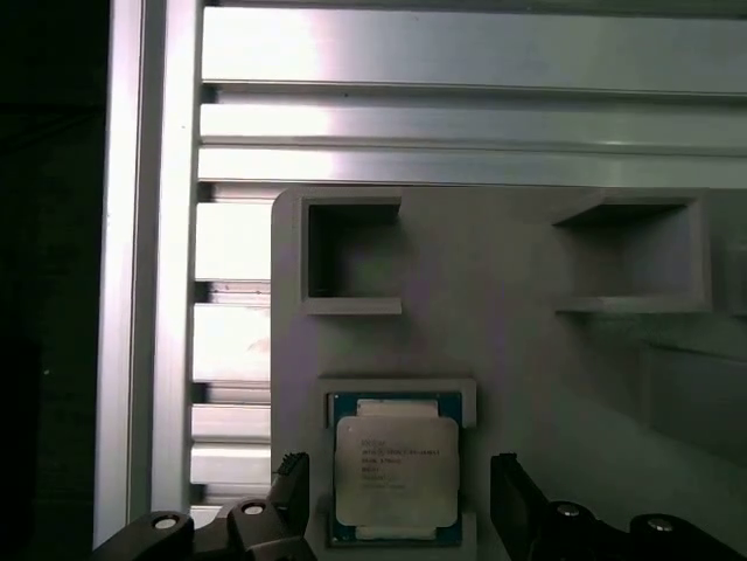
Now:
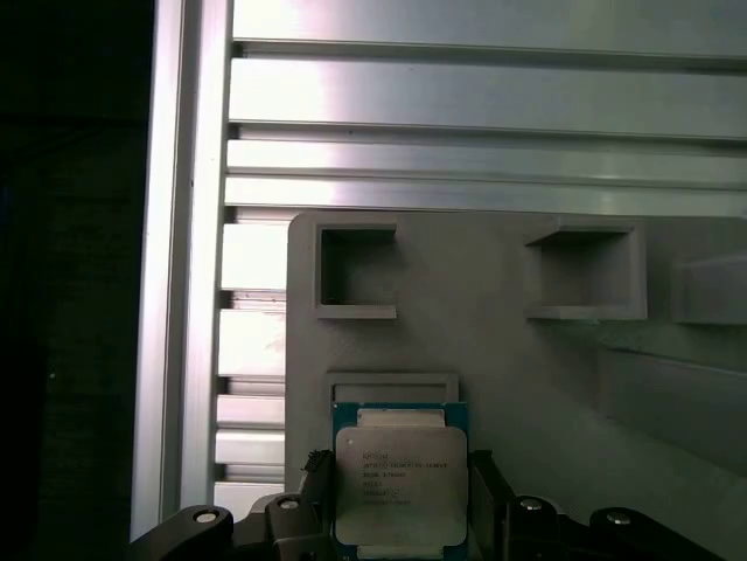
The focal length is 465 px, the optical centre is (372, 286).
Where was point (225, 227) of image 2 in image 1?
[199, 206]
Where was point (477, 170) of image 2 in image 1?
[496, 137]
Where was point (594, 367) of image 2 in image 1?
[636, 369]
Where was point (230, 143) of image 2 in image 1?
[203, 107]
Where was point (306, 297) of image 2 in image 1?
[292, 288]
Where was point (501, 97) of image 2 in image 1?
[523, 50]
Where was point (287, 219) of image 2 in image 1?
[272, 196]
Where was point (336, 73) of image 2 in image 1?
[327, 22]
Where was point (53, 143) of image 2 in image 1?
[42, 132]
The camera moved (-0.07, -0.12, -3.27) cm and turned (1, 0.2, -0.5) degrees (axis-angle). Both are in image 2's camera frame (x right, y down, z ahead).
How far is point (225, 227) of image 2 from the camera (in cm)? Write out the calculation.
Same point in image 1: (199, 206)
Lens distortion: small
Corrected for the turn = (199, 206) rotated by (-1, -0.2, 0.5) degrees = (198, 213)
Shift in x = 198 - 225 = -27 px
Pixels from centre = 198 - 372 = -174 px
Depth = (focal length × move right - pixels from centre × move ahead) / shift = (465 × (-0.07) - (-174) × (-3.27)) / (-27) = (-32.55 - 568.98) / (-27) = -601.53 / (-27) = 22.3 cm
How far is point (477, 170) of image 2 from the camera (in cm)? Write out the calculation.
Same point in image 1: (496, 137)
Lens distortion: small
Corrected for the turn = (496, 137) rotated by (-1, -0.2, 0.5) degrees = (495, 147)
Shift in y = 147 - 170 = -23 px
Pixels from centre = 147 - 286 = -139 px
Depth = (focal length × move down - pixels from centre × move ahead) / shift = (465 × (-0.12) - (-139) × (-3.27)) / (-23) = (-55.8 - 454.53) / (-23) = -510.33 / (-23) = 22.2 cm
